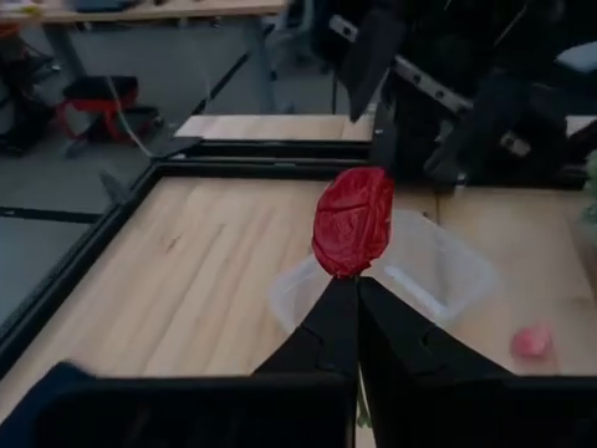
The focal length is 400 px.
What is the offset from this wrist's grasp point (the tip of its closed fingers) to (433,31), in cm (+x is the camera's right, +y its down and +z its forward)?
(8.0, -15.6, 17.0)

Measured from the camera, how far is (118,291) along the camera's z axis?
1.467 feet

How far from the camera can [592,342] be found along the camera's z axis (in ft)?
1.081

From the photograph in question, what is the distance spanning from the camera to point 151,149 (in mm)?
2522

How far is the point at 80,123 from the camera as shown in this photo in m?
2.636

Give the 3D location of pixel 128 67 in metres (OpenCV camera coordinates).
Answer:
(-1.464, -1.349, 3.545)

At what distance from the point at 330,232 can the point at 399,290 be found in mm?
303

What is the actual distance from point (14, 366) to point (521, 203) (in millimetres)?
570

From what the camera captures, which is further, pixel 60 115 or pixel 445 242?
pixel 60 115

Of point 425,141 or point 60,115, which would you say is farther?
point 60,115

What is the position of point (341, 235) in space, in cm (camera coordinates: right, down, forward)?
(1.2, 0.3, 11.1)

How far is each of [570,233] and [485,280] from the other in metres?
0.168

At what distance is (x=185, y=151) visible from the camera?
24.65 inches

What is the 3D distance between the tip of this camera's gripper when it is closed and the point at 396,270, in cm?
31.9

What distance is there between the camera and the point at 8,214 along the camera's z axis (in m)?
2.173

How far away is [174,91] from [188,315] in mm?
3006

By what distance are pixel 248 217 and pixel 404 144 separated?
0.705ft

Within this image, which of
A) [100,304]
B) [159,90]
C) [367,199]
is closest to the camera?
[367,199]

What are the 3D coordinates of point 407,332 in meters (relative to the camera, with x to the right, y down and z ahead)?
(0.020, 0.020, 0.071)

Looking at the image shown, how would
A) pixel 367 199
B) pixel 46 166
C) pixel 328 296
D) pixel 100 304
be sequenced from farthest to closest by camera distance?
pixel 46 166 > pixel 100 304 > pixel 367 199 > pixel 328 296

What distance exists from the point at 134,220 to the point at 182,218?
0.213 feet

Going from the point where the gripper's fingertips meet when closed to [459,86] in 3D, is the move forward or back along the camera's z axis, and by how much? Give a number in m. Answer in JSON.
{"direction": "forward", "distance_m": 0.174}

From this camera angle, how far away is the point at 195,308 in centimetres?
41.6

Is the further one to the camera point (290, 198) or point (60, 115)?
point (60, 115)

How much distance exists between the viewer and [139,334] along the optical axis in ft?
1.314

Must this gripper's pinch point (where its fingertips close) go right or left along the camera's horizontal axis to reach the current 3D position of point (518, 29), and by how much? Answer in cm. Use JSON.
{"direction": "right", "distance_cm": 13.0}

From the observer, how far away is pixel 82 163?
2.498 m
